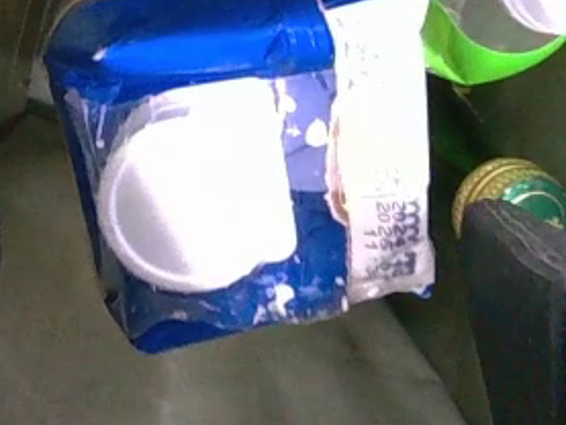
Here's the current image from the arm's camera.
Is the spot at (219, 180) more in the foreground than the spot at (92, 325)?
Yes.
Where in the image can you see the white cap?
(233, 154)
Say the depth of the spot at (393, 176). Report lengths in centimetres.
14.0
